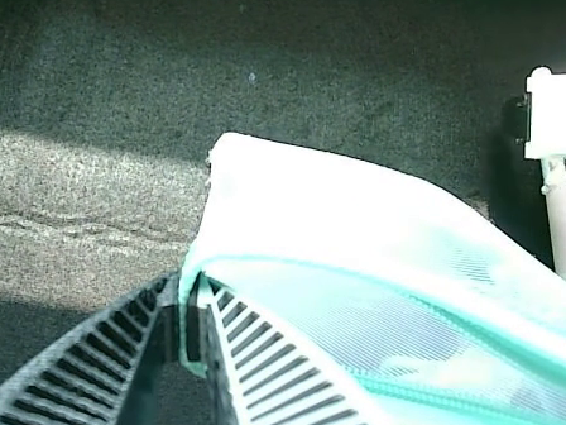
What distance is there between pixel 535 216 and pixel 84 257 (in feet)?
0.769

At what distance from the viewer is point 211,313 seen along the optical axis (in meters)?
0.122

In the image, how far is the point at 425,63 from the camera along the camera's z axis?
12.92 inches

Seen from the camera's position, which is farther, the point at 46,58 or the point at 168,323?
the point at 46,58

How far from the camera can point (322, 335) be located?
15.8 centimetres

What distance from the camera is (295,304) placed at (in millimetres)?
156

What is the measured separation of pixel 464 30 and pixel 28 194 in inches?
10.12

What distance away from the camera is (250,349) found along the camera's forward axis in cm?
10.7

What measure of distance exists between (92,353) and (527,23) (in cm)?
32.7

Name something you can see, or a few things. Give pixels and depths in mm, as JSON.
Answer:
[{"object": "pouch", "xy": [402, 326], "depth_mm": 163}]

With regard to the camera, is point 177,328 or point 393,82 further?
point 393,82

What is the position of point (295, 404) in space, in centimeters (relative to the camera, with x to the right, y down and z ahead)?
(0.2, 3.1, 9.3)

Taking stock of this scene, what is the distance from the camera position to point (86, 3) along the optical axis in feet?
1.041

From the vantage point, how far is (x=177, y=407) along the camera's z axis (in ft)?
0.880

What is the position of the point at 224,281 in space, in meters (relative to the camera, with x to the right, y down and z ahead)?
(-0.014, 0.017, 0.138)

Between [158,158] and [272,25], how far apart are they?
0.333ft

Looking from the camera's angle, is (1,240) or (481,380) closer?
(481,380)

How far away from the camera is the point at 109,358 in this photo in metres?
0.100
